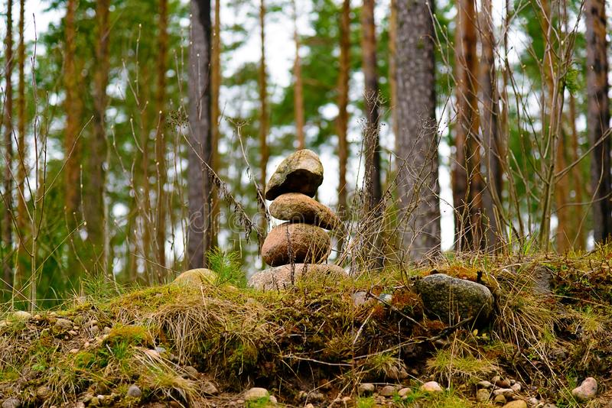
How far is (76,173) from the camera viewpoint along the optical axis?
1130 cm

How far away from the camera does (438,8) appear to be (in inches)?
650

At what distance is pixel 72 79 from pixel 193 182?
394 centimetres

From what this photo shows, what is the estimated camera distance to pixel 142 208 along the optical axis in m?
5.32

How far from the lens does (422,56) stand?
284 inches

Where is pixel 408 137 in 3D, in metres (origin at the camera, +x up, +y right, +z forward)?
(0.76, 1.17, 7.00)

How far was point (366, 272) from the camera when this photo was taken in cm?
448

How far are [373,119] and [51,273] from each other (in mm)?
5880

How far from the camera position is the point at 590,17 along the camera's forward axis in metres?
9.45

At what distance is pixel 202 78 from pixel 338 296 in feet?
17.5

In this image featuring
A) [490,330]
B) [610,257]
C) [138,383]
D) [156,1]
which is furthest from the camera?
[156,1]

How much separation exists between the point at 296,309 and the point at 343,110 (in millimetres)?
9372

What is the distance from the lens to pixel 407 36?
728cm

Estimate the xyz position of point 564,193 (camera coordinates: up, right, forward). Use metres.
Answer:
(0.25, 6.31, 14.89)

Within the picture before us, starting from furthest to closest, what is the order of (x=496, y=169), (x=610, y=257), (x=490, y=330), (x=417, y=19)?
(x=496, y=169)
(x=417, y=19)
(x=610, y=257)
(x=490, y=330)

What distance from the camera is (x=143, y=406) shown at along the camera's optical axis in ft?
10.2

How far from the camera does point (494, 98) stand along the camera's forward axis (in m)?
5.16

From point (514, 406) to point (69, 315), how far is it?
8.88ft

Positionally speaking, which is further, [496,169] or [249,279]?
[496,169]

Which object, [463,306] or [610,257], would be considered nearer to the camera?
[463,306]

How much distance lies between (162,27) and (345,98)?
3.94 meters

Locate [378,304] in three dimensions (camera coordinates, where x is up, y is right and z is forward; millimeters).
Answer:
(-628, 451, 3814)

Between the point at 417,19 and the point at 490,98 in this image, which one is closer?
the point at 490,98
